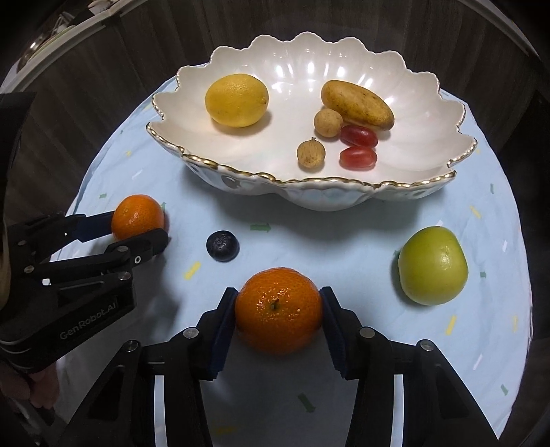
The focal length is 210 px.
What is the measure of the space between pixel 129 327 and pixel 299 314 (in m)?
0.131

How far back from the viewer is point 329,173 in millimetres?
156

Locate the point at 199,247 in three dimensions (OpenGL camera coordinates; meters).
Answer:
(-0.057, -0.007, -0.146)

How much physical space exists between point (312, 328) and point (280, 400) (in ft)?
0.185

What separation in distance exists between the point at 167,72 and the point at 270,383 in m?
0.899

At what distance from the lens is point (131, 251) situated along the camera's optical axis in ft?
0.346

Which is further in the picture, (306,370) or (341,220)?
(341,220)

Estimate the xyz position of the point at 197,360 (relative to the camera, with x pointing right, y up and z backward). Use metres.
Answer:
(-0.029, -0.045, -0.064)

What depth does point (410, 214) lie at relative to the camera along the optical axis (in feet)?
0.468

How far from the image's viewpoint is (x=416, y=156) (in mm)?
144

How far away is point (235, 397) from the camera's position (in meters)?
0.102

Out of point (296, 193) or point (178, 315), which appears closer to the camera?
point (296, 193)

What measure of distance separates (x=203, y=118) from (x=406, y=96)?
220 millimetres

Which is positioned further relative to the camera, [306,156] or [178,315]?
[306,156]

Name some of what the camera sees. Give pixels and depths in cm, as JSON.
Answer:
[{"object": "white scalloped bowl", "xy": [309, 181], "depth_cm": 7.8}, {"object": "lemon", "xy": [236, 99], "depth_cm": 14.8}, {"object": "oblong yellow fruit", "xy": [357, 103], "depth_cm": 15.1}, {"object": "blueberry", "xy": [222, 246], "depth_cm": 13.5}, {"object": "green fruit", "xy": [432, 269], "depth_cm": 9.0}]

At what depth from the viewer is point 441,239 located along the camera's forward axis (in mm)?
92

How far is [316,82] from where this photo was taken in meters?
0.213

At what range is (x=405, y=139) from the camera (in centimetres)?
16.2
